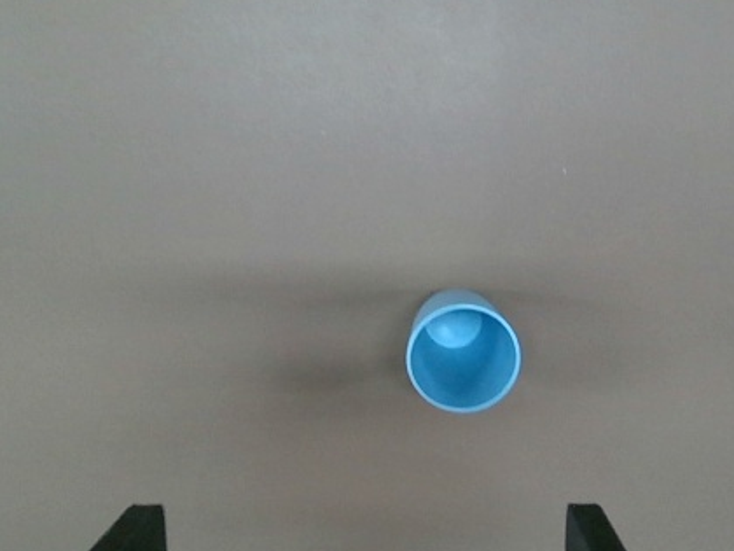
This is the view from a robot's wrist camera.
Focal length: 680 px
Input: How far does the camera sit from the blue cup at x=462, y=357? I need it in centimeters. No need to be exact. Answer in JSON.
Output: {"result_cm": 55}
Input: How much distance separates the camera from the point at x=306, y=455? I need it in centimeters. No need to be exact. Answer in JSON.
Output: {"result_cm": 59}
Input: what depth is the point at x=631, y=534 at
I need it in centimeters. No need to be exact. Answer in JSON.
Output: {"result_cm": 59}
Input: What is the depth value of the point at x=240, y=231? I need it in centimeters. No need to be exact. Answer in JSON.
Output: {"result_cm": 55}
